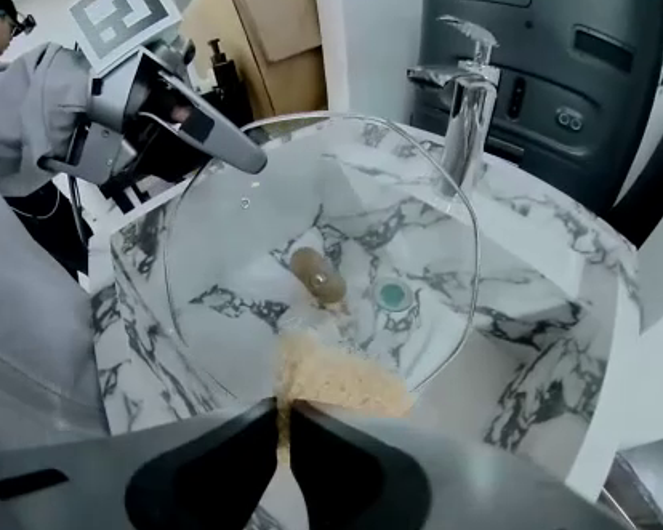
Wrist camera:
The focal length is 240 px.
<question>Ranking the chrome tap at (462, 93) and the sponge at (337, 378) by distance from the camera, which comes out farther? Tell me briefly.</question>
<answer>The chrome tap is further.</answer>
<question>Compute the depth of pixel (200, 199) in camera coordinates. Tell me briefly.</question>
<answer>0.271 m or so.</answer>
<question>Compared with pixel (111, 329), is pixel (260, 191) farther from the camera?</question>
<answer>Yes.</answer>
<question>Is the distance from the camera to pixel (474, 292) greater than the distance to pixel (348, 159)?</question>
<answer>No.</answer>
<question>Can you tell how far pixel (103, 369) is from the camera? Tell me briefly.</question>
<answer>About 0.106 m from the camera.</answer>
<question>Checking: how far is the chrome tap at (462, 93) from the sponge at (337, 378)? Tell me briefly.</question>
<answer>I get 0.273 m.</answer>
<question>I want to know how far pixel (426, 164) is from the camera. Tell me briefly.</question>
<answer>It's about 0.331 m away.</answer>
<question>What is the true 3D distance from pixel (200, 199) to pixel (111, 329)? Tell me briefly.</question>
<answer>It comes to 0.195 m.</answer>
